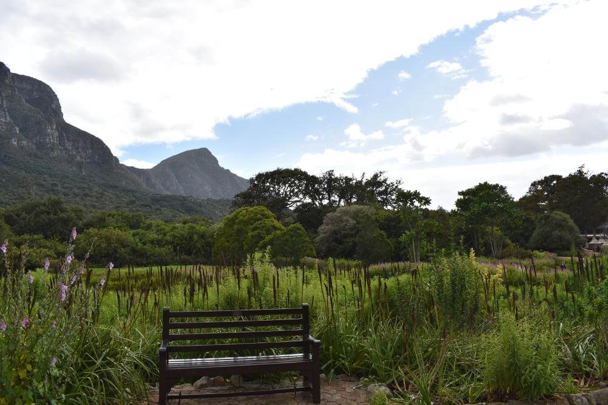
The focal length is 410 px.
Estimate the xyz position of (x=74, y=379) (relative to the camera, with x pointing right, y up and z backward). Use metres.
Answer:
(-1.88, -1.45, -3.34)

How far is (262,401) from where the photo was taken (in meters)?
3.92

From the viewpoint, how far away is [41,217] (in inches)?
1060

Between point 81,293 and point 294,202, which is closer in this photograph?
point 81,293

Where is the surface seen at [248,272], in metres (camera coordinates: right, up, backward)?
(-0.84, -1.08, -6.25)

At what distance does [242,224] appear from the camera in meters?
22.8

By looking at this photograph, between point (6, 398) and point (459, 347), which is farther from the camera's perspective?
point (459, 347)

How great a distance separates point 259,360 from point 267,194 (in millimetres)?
34349

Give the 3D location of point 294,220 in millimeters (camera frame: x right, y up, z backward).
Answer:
(-856, -1602, -37094)

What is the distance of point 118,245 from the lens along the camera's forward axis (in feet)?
72.1

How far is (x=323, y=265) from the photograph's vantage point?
16.4 metres

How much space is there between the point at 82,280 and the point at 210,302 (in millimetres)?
1759

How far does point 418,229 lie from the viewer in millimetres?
18453

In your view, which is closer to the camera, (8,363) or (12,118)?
(8,363)

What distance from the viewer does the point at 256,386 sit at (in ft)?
13.8

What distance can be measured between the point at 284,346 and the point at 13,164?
2505 inches

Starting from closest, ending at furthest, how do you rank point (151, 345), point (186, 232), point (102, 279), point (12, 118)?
point (102, 279)
point (151, 345)
point (186, 232)
point (12, 118)

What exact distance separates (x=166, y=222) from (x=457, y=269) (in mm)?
38462

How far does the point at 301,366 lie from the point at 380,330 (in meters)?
1.30

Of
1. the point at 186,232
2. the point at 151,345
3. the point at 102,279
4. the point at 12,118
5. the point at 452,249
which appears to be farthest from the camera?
the point at 12,118

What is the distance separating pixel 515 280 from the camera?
10.4 metres

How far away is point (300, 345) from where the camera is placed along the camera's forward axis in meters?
4.11

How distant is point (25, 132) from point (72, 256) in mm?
86312
